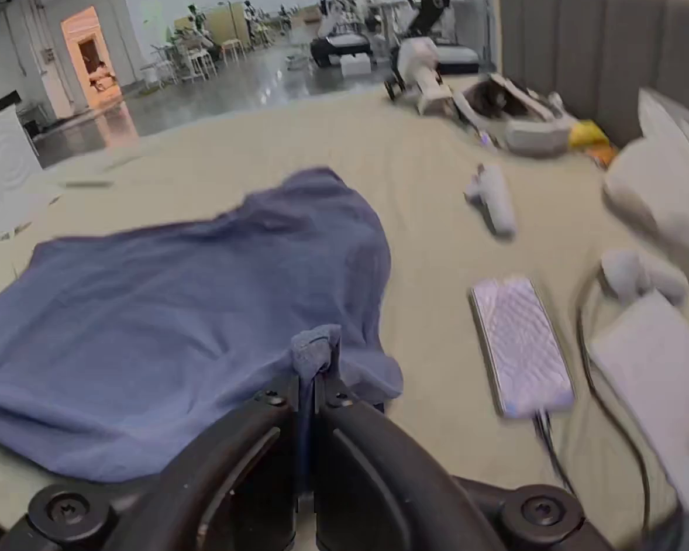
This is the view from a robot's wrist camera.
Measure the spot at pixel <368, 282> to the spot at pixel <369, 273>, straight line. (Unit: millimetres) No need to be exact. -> 12
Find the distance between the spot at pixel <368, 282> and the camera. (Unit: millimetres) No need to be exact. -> 352
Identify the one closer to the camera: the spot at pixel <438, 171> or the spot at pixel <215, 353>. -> spot at pixel <215, 353>
